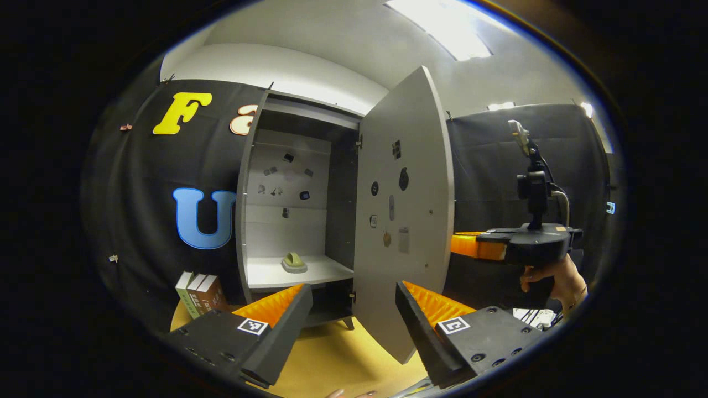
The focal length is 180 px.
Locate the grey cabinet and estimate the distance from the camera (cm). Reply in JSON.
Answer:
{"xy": [252, 183], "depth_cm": 64.4}

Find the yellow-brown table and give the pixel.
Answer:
(332, 359)

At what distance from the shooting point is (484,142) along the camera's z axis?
0.871 meters

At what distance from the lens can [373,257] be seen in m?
0.458

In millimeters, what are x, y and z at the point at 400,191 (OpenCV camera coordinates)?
(106, -25, 387)

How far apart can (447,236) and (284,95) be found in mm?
621

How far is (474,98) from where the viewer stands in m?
1.050

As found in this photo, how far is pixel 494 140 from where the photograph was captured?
86.4cm

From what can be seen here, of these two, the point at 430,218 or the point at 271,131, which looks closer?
the point at 430,218

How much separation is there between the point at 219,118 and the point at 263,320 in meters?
1.025

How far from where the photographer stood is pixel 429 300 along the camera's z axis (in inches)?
3.95

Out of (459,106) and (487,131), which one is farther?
(459,106)

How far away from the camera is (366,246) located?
19.54 inches

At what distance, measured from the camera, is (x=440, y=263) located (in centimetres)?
26.1

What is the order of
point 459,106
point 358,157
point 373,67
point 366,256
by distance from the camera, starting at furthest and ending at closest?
point 373,67
point 459,106
point 358,157
point 366,256

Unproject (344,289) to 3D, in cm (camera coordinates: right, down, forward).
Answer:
(-3.3, 38.7, 60.1)

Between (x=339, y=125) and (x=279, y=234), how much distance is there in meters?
0.548

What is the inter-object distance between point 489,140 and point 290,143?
1.240 m

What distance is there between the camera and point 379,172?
473 mm
